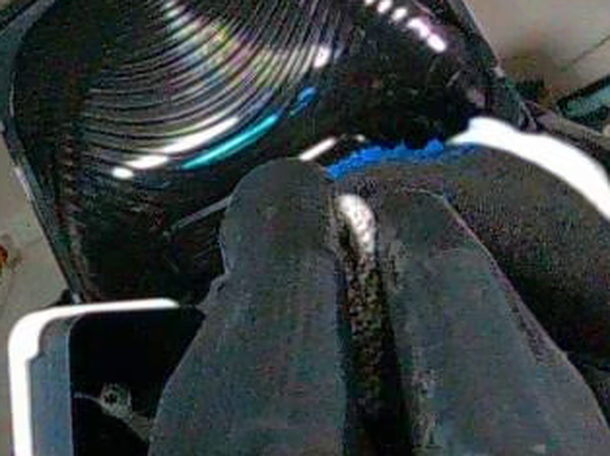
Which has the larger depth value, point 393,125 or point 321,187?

point 393,125

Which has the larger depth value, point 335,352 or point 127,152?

point 127,152

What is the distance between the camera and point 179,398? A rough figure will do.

0.07 metres

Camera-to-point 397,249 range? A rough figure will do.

0.08 metres

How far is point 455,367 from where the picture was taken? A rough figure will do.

0.07 metres

